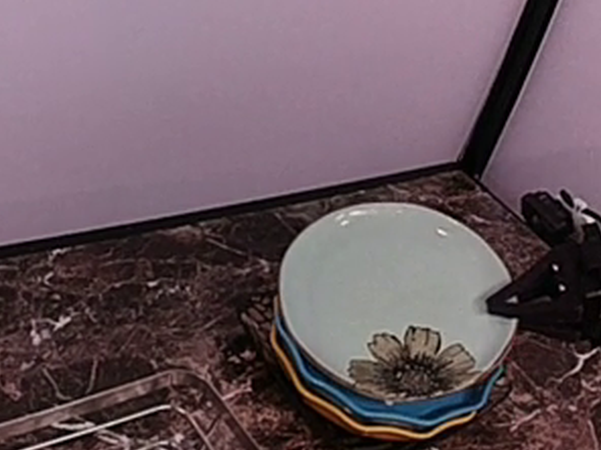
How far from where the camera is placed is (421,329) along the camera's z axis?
1.829 feet

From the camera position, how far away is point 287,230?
73.4 cm

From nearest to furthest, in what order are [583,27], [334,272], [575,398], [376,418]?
[376,418], [334,272], [575,398], [583,27]

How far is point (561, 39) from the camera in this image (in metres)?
0.858

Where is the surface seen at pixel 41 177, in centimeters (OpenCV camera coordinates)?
(-23.3, -4.0, 59.7)

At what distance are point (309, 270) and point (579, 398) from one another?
0.305 m

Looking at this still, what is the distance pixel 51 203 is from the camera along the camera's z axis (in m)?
0.621

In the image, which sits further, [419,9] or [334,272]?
[419,9]

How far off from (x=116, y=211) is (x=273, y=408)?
0.260m

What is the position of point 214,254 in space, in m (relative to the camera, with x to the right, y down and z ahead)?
(-0.083, 0.029, 0.671)

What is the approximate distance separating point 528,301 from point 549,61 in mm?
462

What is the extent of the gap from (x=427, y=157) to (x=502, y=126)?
127 millimetres

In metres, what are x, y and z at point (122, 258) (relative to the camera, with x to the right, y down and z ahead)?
(-0.164, 0.032, 0.631)

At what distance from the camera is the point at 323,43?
2.277ft

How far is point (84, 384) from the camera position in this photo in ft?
1.679

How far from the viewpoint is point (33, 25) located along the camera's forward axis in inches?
19.73

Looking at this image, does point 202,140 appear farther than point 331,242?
Yes

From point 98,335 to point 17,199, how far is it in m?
0.151

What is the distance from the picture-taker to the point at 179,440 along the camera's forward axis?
497 mm

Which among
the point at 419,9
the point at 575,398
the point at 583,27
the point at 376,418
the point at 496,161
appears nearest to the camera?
the point at 376,418

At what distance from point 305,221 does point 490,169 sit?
38.1 cm

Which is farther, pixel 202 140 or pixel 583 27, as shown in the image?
pixel 583 27

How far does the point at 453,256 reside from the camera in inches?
23.35
